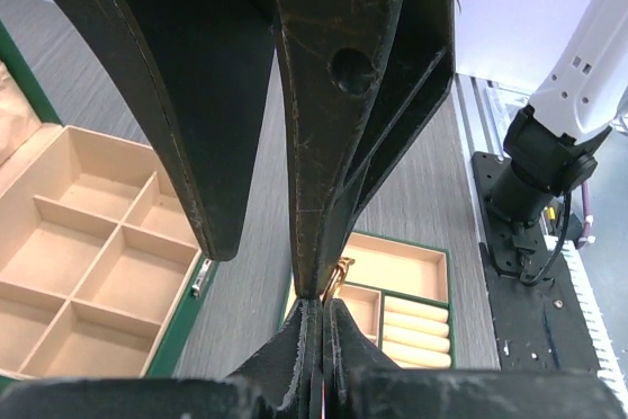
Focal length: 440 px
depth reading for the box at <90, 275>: 35cm
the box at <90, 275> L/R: Left
